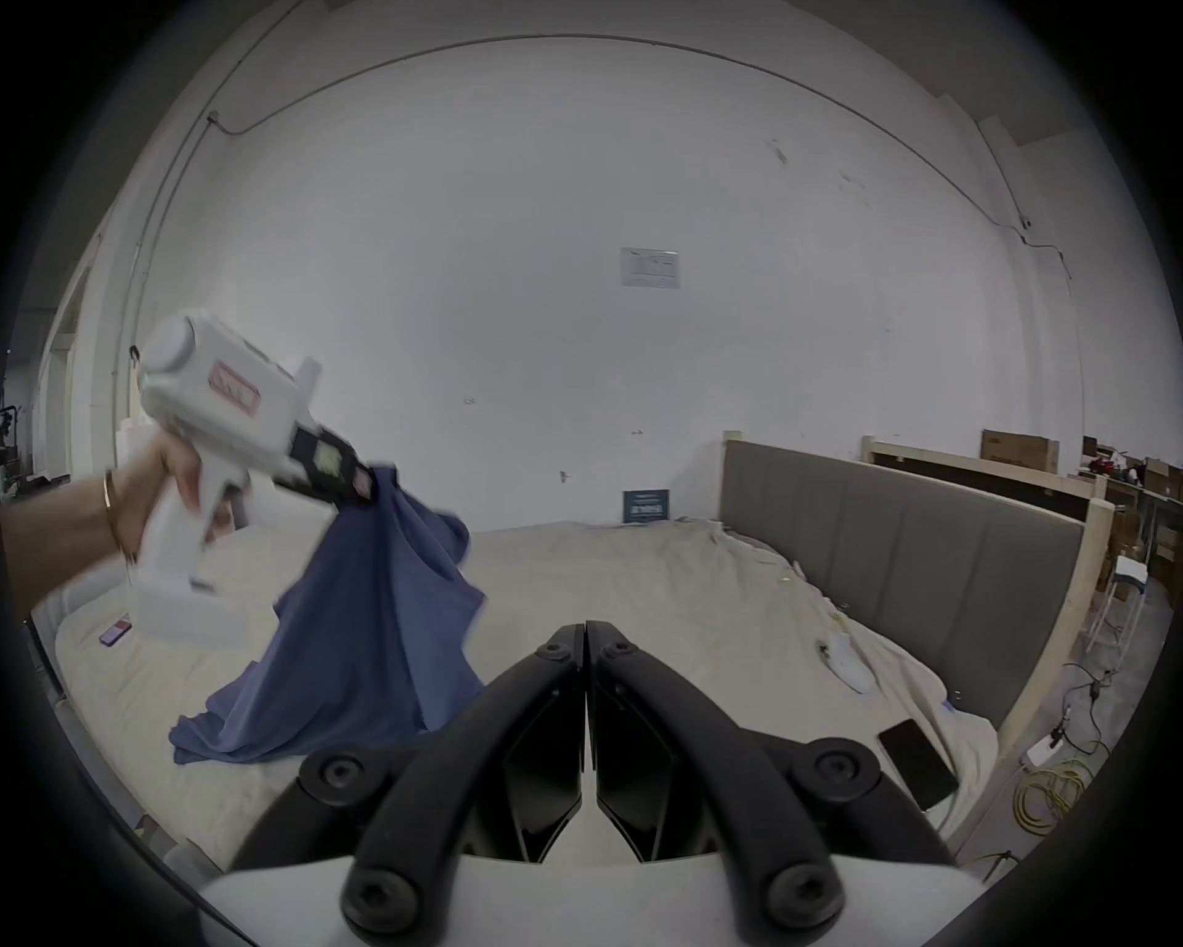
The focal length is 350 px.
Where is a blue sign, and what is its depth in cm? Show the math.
Location: (642, 504)
Edges: (623, 507), (668, 505)
Size in the image = √((668 - 623)² + (507 - 505)²) = 45 px
Physical size ≈ 17.3 cm
Distance from the camera = focal length · physical size / size in the image = 350 · 17.3 / 45 = 134.6 cm
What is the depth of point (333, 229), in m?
0.989
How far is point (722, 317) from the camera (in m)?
1.206
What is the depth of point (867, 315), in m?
1.244
